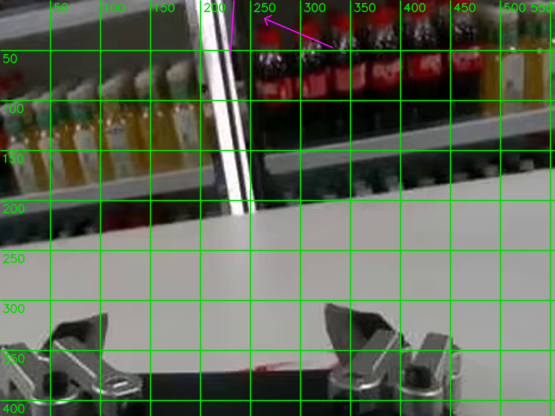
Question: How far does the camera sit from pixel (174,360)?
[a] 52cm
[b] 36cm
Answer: b

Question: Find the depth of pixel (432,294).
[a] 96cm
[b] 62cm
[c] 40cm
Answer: c

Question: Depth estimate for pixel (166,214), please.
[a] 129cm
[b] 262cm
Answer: a

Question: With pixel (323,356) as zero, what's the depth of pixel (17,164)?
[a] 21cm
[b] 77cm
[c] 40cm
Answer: b

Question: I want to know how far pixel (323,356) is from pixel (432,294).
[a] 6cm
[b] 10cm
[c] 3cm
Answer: b

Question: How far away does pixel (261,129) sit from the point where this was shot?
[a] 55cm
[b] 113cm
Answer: b

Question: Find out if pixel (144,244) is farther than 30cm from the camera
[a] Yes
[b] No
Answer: a

